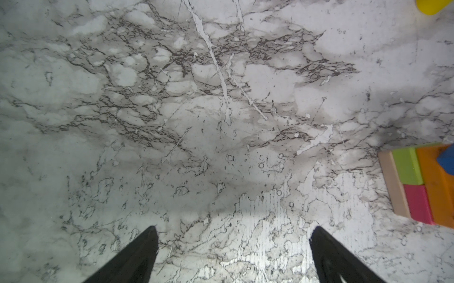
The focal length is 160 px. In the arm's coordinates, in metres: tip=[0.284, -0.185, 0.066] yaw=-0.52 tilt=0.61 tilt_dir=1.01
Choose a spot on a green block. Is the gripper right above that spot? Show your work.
Green block: at (405, 157)
Where the gripper would land: (230, 209)
Gap right in the picture ≈ 0.154 m
Gap up in the picture ≈ 0.045 m
Picture right, in the arm's axes = (cos(yaw), sin(yaw)) = (cos(-0.52), sin(-0.52)) = (0.868, -0.497)
Picture up, in the arm's axes = (-sin(yaw), cos(yaw)) = (0.497, 0.868)
Move = gap right × picture right + gap up × picture up = 0.154 × (0.868, -0.497) + 0.045 × (0.497, 0.868) = (0.156, -0.037) m
New position = tip + move = (0.284, -0.185) + (0.156, -0.037) = (0.440, -0.222) m
Length of the move = √(0.156² + (-0.037)²) = 0.160 m
Lined up (within 0.02 m)? 0.160 ≥ 0.02, so no
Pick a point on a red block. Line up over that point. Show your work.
Red block: at (415, 192)
Where the gripper would land: (230, 209)
Gap right in the picture ≈ 0.159 m
Gap up in the picture ≈ 0.018 m
Picture right, in the arm's axes = (cos(yaw), sin(yaw)) = (cos(-0.52), sin(-0.52)) = (0.868, -0.497)
Picture up, in the arm's axes = (-sin(yaw), cos(yaw)) = (0.497, 0.868)
Move = gap right × picture right + gap up × picture up = 0.159 × (0.868, -0.497) + 0.018 × (0.497, 0.868) = (0.147, -0.063) m
New position = tip + move = (0.284, -0.185) + (0.147, -0.063) = (0.431, -0.248) m
Length of the move = √(0.147² + (-0.063)²) = 0.160 m
Lined up to begin with (within 0.02 m)? 0.160 ≥ 0.02, so no
